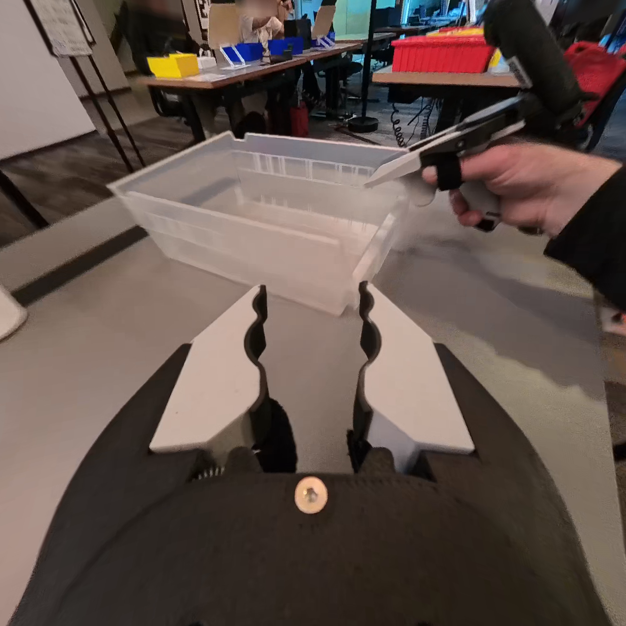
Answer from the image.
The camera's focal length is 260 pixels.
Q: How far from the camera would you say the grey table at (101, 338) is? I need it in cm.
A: I'd say 28.2 cm.
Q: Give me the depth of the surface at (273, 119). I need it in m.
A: The surface at (273, 119) sits about 2.881 m away.
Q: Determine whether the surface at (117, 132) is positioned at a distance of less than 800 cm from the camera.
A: yes
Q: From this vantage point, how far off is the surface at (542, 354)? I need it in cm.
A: The surface at (542, 354) sits about 24.2 cm away.
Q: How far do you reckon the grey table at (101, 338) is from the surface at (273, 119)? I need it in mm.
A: I get 3378 mm.
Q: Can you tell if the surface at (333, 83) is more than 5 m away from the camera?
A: no
